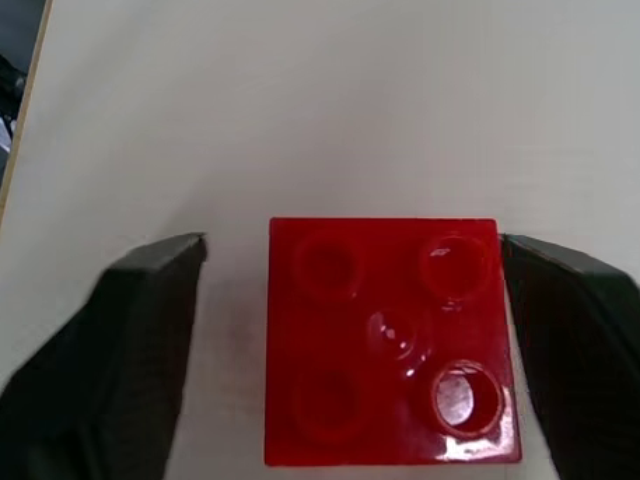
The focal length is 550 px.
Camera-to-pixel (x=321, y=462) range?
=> 7.5 cm
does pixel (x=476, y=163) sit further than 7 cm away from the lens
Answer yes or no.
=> yes
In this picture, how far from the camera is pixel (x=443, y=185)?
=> 12.2 cm
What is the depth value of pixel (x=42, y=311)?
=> 11.0 cm
